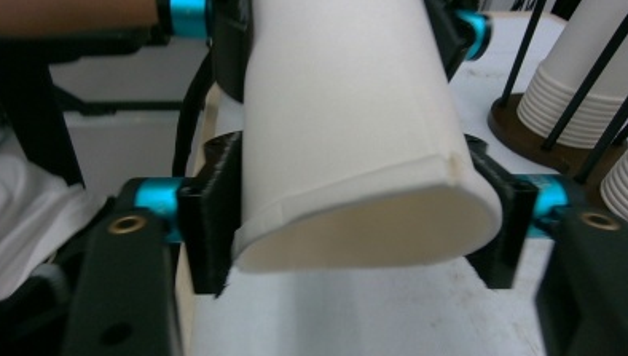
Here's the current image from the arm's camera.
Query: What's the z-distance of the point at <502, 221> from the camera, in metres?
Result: 0.081 metres.
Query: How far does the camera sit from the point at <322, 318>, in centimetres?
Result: 17.7 centimetres.
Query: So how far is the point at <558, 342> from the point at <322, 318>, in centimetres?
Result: 12.4 centimetres.
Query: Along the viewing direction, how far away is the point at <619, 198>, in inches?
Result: 8.6 inches.
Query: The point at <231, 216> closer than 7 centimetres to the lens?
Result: Nope.
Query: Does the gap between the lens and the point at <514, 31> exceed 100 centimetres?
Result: Nope.
